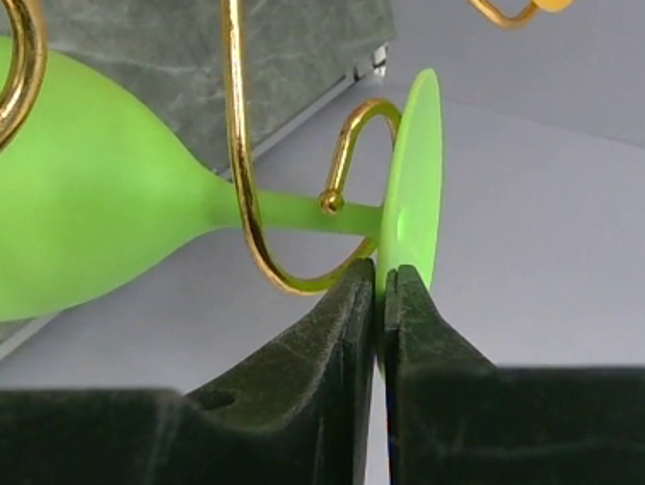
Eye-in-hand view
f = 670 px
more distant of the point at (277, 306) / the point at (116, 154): The point at (277, 306).
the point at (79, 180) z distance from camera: 0.164 metres.
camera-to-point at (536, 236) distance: 0.520 metres.
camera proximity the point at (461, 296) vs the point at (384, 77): The point at (461, 296).
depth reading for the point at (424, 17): 0.660 metres.
